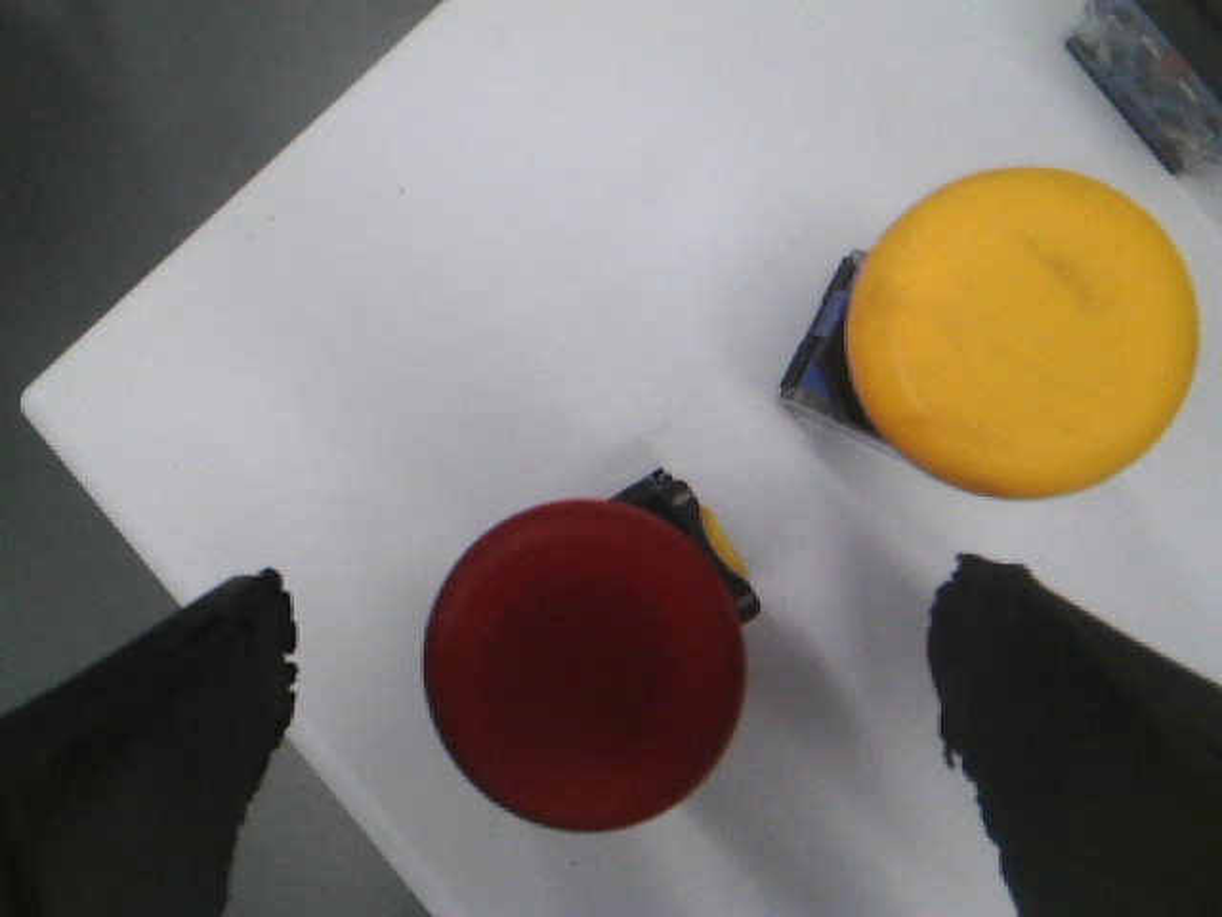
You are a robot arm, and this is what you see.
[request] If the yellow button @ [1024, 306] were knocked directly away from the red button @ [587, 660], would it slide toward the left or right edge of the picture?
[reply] Right
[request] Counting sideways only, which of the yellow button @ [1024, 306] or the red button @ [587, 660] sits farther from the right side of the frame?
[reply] The red button
